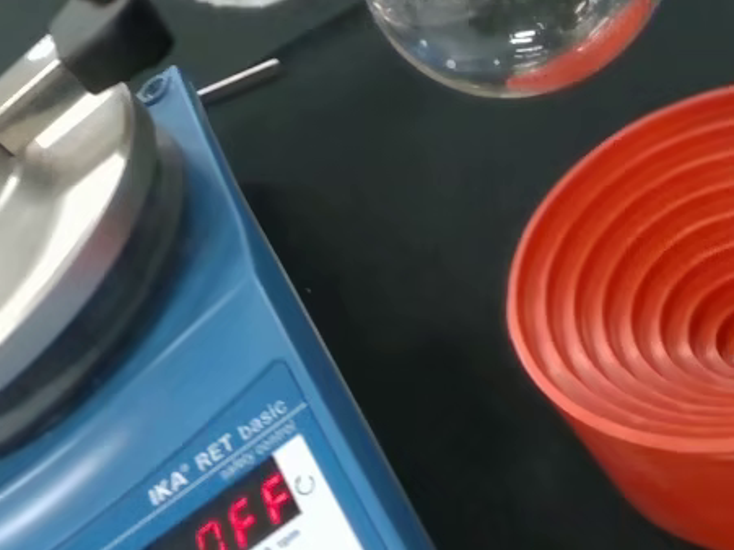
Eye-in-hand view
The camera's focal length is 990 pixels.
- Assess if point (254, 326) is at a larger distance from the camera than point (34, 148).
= nope
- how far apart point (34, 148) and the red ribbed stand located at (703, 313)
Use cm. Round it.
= 20
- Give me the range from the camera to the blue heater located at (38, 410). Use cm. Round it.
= 28
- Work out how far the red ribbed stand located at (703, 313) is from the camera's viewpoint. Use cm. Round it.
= 24
